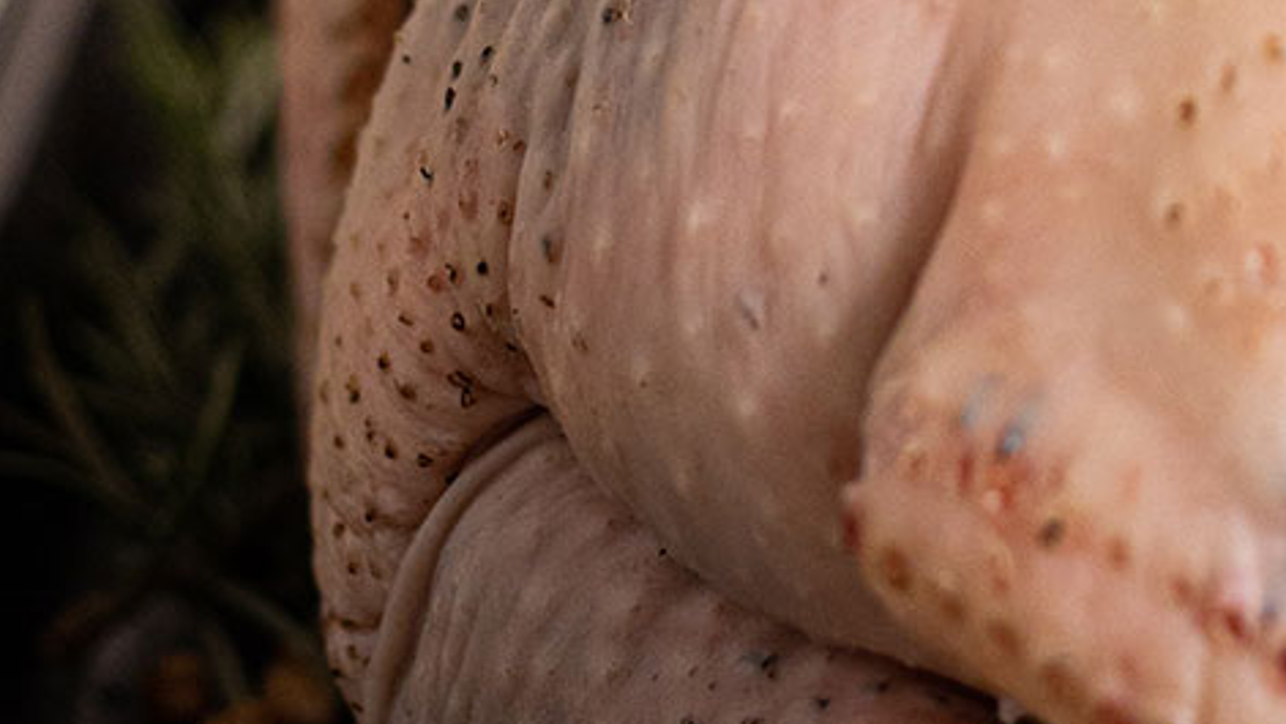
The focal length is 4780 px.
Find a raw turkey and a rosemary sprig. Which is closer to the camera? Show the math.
Raw turkey: pixel (1249, 241), depth ≈ 50.6 cm
Rosemary sprig: pixel (176, 353), depth ≈ 79.6 cm
Depths: 50.6 < 79.6
Answer: raw turkey
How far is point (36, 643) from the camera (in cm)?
72.9
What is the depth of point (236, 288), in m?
0.806
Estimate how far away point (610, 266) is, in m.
0.550
